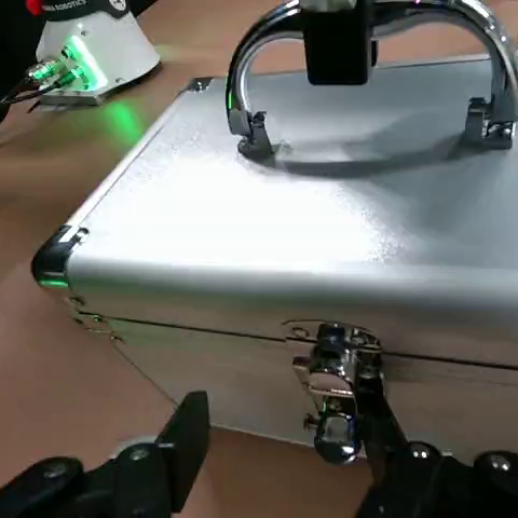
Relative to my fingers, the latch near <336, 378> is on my right.
